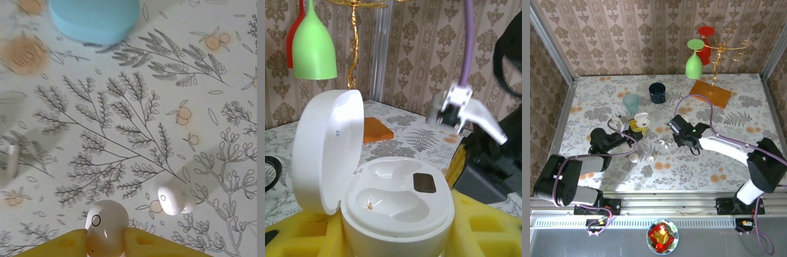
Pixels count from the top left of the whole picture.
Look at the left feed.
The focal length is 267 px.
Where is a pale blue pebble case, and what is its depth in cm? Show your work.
Location: (94, 5)
Edges: (50, 12), (139, 12)
Span in pixels = 139 − 50 = 89 px
Physical span ≈ 5.7 cm
Depth = focal length × physical span / span in pixels = 267 × 5.7 / 89 = 17.1 cm
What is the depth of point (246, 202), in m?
0.191
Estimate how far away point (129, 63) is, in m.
0.192
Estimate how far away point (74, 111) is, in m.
0.184
